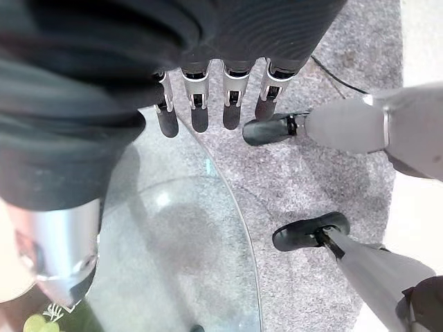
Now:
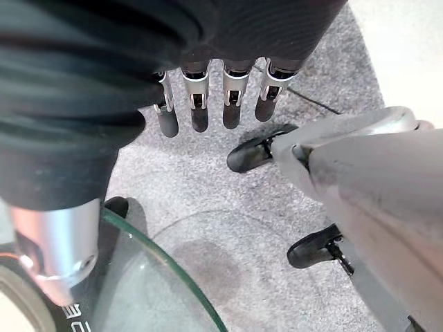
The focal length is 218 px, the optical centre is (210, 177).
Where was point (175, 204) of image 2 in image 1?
[175, 161]
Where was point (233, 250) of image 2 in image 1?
[221, 221]
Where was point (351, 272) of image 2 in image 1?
[341, 255]
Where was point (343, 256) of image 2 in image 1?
[332, 242]
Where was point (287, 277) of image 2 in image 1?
[266, 257]
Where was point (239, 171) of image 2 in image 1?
[251, 143]
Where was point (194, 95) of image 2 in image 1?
on the gripper
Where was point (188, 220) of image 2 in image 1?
[184, 181]
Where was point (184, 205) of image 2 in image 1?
[184, 165]
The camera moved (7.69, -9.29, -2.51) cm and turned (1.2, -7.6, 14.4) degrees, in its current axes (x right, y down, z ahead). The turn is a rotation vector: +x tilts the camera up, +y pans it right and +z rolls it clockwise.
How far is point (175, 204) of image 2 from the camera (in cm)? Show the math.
In image 1: (175, 161)
Lens distortion: small
With the camera's turn undone = (175, 161) rotated by (-1.2, 7.6, -14.4) degrees = (202, 171)
Shift in y = 171 - 204 = -33 px
Pixels from centre = 171 - 177 = -6 px
Depth = (focal length * move down - pixels from centre * move ahead) / shift = (218 * (-9.29) - (-6) * (-2.51)) / (-33) = (-2025.22 - 15.06) / (-33) = -2040.28 / (-33) = 61.8 cm
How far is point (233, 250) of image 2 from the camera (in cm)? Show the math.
In image 1: (221, 221)
Lens distortion: small
With the camera's turn undone = (221, 221) rotated by (-1.2, 7.6, -14.4) degrees = (262, 219)
Shift in y = 219 - 250 = -31 px
Pixels from centre = 219 - 177 = 42 px
Depth = (focal length * move down - pixels from centre * move ahead) / shift = (218 * (-9.29) - 42 * (-2.51)) / (-31) = (-2025.22 - (-105.42)) / (-31) = -1919.8 / (-31) = 61.9 cm
